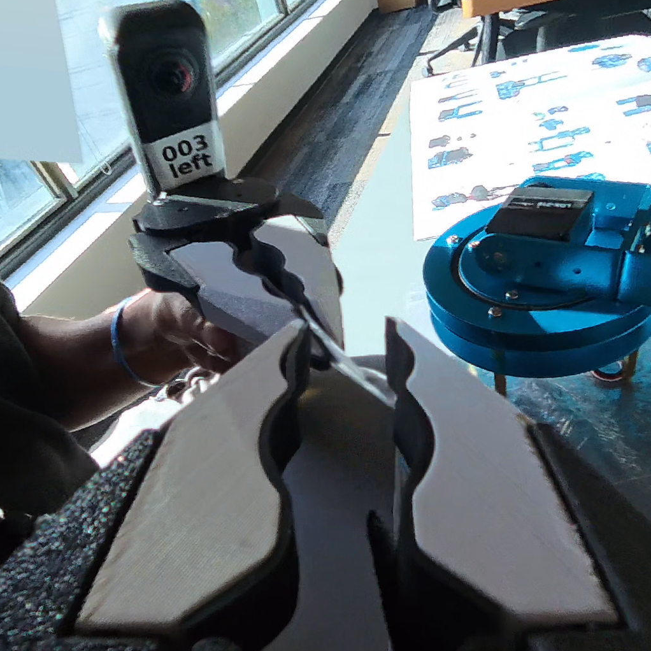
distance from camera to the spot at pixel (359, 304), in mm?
403 mm

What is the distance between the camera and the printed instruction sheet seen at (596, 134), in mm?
488 mm

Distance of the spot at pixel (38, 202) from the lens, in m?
2.081 m

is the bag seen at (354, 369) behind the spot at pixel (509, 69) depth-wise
no

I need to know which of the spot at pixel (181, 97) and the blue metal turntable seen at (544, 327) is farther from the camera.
the spot at pixel (181, 97)

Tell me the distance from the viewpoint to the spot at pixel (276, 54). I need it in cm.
314.8 cm

